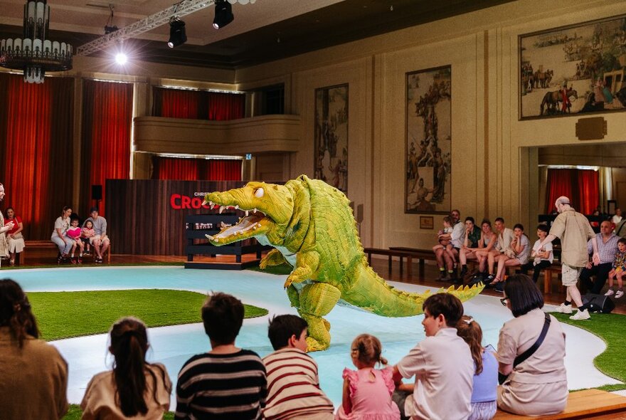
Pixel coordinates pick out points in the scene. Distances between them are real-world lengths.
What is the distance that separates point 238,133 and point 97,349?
1422cm

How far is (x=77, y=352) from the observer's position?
601 centimetres

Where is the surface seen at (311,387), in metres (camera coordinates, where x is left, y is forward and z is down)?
(0.00, 2.97, 0.78)

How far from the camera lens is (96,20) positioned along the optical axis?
668 inches

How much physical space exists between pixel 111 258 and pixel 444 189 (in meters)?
7.68

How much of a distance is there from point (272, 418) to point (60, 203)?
56.0 feet

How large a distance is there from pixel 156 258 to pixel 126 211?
1713 mm

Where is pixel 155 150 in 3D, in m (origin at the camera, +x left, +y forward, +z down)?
(4.57, 19.56, -1.72)

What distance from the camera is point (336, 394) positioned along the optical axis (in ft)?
15.8

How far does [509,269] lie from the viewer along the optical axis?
1338cm

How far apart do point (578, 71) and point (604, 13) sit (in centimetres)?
108

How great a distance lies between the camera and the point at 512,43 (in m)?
13.5

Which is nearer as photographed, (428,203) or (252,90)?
(428,203)

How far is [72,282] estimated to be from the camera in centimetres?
1106

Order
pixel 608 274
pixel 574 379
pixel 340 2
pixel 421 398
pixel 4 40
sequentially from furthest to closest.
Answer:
1. pixel 340 2
2. pixel 4 40
3. pixel 608 274
4. pixel 574 379
5. pixel 421 398

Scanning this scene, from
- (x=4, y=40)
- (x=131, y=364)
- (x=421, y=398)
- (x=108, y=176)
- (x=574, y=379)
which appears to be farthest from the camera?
(x=108, y=176)

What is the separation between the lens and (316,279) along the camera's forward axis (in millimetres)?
6000

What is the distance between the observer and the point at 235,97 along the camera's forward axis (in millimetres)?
21328

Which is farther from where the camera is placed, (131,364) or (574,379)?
(574,379)

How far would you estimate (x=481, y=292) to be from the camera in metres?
10.6

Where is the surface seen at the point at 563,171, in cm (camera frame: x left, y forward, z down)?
(-669, 1806, -104)

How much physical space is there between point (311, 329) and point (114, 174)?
14.6 m
